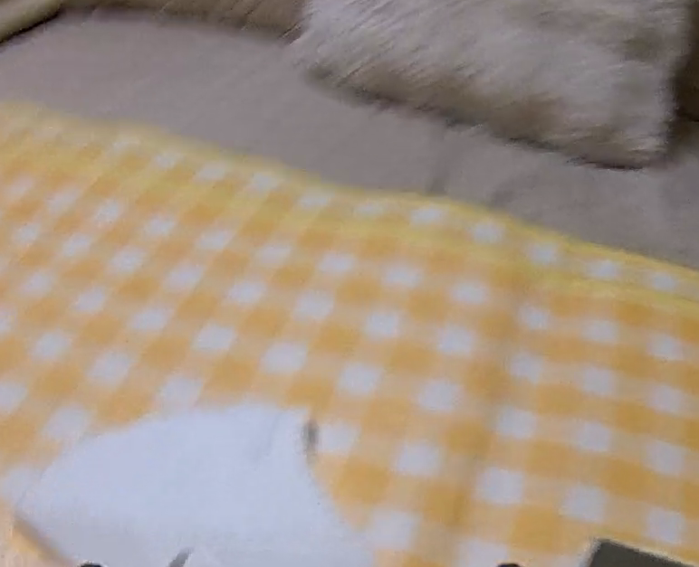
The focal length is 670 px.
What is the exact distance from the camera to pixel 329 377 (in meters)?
0.33

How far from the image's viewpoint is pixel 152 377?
31.8 cm

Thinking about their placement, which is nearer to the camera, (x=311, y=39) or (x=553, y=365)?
(x=553, y=365)

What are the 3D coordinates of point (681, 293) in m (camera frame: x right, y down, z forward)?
(0.208, -0.001, 0.388)

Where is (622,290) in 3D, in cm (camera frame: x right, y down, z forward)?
(16.6, 0.0, 38.8)

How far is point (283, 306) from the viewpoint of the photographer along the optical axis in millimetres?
365

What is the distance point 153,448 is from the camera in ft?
0.91

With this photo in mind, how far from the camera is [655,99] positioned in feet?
1.73

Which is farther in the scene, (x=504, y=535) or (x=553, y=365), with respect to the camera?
(x=553, y=365)

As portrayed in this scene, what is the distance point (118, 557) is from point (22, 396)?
0.366 feet

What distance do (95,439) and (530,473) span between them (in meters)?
0.20

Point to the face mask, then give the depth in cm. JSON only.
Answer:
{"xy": [201, 511], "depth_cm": 24.5}

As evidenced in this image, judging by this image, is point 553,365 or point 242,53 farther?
point 242,53

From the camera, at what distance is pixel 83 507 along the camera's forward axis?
0.25 meters

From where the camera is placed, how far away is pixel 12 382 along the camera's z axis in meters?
0.30

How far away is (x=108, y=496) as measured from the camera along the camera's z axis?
253 mm

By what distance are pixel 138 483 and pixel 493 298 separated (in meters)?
0.21

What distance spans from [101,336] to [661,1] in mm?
509
